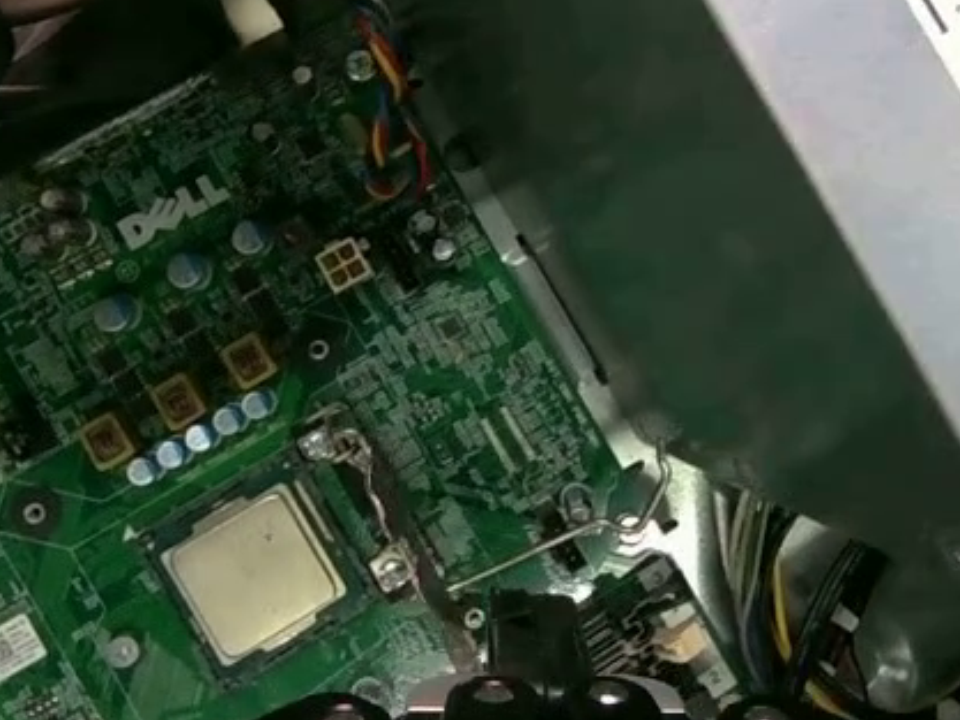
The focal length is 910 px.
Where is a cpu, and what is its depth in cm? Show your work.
Position in the image: (247, 569)
Edges: (189, 611), (326, 536)
Span in the image = sqrt((326 - 189)^2 + (611 - 536)^2) = 156 px
True span ≈ 3.5 cm
Depth = focal length * true span / span in the image = 910 * 3.5 / 156 = 20.4 cm
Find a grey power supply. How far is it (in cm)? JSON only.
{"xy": [848, 70], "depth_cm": 8.8}
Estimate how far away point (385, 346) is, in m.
0.22
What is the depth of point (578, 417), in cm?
22.7
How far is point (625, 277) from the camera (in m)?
0.17
